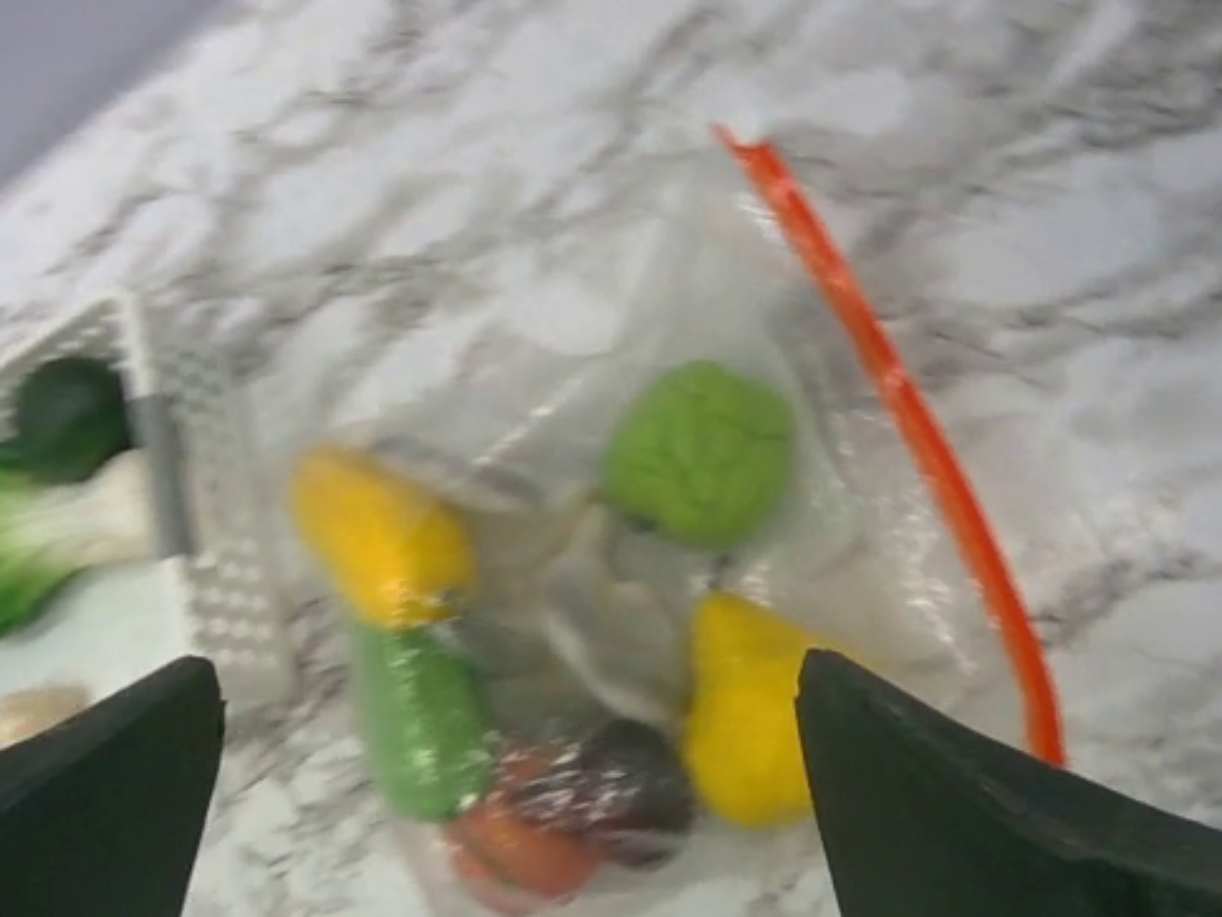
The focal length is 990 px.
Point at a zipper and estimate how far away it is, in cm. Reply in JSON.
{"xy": [902, 410], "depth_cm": 37.4}
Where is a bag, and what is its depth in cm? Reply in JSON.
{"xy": [604, 602], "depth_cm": 36.4}
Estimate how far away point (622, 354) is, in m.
0.437
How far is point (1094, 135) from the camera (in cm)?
36.3
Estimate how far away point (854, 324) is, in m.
0.387
